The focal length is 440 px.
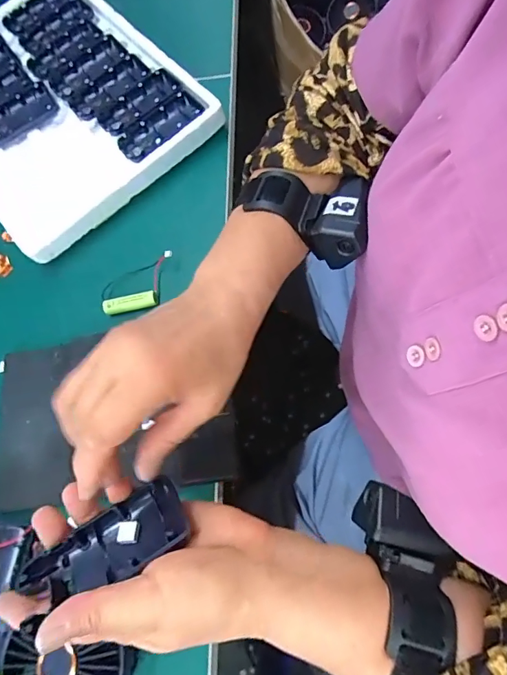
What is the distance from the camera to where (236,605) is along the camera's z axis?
0.23m

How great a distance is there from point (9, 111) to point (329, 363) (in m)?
0.82

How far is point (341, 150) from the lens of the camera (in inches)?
11.97

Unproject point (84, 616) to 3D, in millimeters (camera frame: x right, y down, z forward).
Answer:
(-81, 133, 228)

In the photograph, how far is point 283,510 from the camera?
618 millimetres

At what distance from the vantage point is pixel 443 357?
0.23 m

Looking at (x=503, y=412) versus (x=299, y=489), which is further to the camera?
(x=299, y=489)

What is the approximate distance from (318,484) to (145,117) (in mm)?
462

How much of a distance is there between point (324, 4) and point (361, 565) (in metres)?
0.84

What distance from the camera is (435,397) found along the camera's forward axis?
236 mm

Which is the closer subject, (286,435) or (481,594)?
(481,594)

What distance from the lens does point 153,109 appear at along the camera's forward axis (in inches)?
17.94

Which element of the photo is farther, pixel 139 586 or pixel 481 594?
pixel 481 594

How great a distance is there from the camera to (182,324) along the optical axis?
0.800ft

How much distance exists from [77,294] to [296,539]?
0.995 ft

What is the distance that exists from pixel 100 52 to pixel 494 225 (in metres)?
0.50

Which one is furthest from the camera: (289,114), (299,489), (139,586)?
(299,489)

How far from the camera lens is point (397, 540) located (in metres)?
0.27

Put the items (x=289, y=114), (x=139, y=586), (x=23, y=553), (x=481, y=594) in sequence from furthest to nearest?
1. (x=23, y=553)
2. (x=289, y=114)
3. (x=481, y=594)
4. (x=139, y=586)

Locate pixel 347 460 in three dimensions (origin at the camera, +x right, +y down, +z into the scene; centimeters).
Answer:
(11.3, 14.2, 52.7)

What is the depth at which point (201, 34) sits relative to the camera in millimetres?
637

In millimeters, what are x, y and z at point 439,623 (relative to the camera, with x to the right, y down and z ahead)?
(97, 147, 236)
